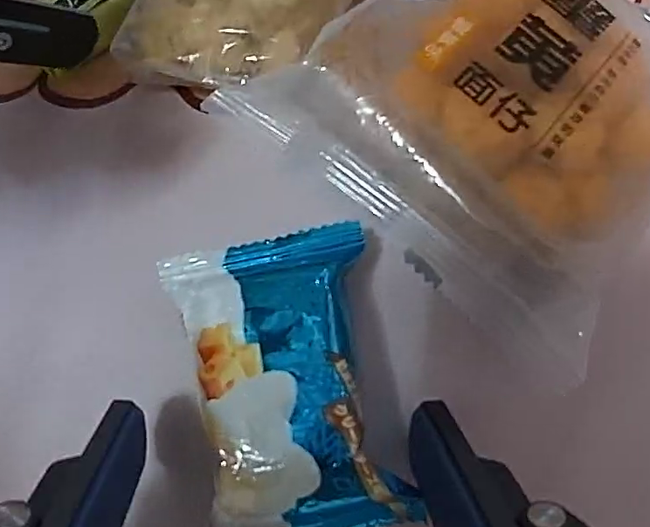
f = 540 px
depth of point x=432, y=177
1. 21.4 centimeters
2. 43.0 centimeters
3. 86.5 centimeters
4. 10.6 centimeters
4.

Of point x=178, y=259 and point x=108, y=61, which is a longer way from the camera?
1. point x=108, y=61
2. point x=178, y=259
1.

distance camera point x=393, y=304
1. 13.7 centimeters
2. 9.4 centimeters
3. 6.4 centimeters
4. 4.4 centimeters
1.

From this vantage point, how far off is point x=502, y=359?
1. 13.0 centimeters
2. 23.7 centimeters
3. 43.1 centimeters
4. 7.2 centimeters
1.

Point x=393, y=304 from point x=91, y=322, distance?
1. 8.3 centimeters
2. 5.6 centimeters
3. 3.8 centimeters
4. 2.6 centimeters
1.

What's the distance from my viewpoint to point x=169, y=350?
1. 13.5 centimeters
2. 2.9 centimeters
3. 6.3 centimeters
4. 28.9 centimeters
1.

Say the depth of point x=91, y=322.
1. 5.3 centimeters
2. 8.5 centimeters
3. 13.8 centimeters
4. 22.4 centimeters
3.

